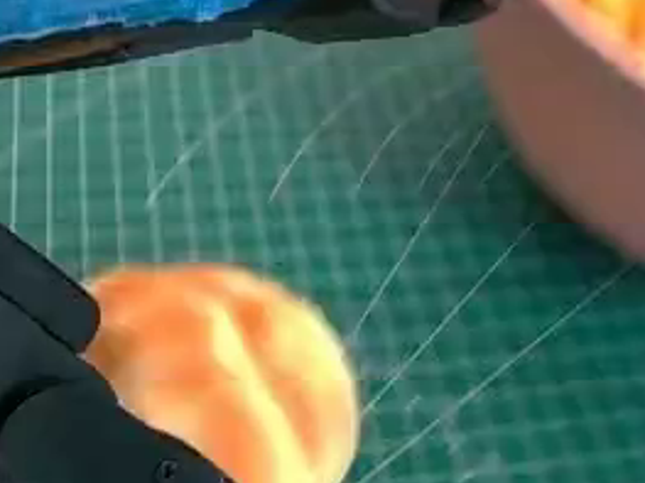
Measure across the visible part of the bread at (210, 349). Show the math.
Actual size ≈ 6.5 cm
Edge pixels: (113, 271), (350, 462)
Apparent size = √((350 - 113)² + (462 - 271)²) = 304 px
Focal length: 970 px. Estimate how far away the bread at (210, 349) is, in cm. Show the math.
Distance = focal length · actual size / apparent size = 970 · 6.5 / 304 = 20.7 cm
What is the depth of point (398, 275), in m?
0.269
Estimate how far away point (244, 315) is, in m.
0.203
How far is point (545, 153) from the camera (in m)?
0.238
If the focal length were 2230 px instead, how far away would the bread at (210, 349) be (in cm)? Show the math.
Distance = focal length · actual size / apparent size = 2230 · 6.5 / 304 = 47.7 cm
